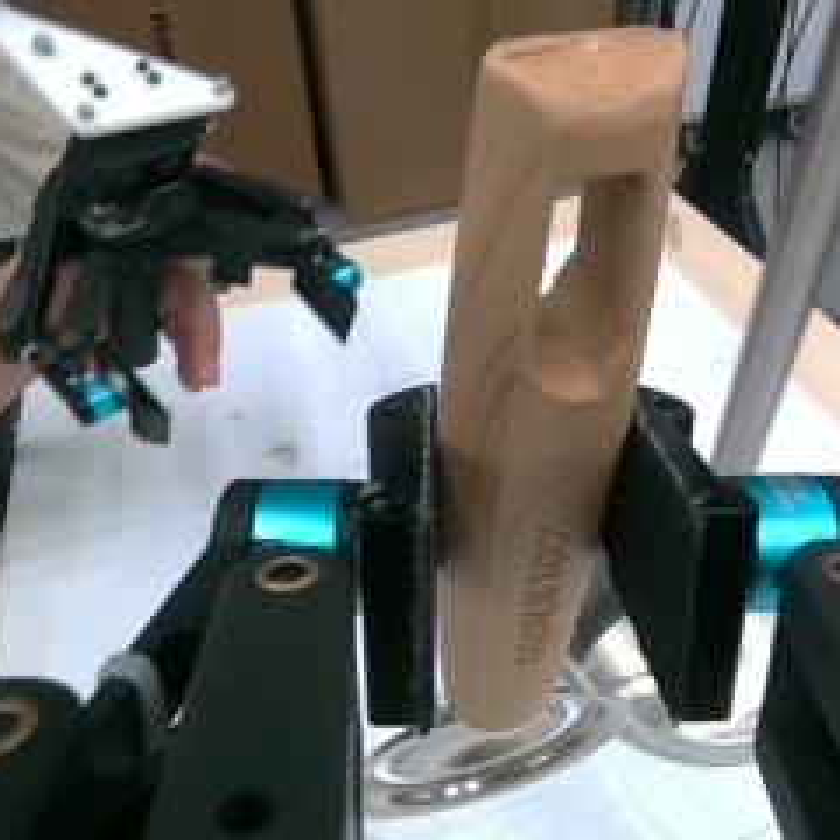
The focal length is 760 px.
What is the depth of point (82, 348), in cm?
27.5
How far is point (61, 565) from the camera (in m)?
0.423
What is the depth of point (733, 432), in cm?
28.8
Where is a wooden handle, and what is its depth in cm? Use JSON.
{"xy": [575, 124], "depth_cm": 6.6}
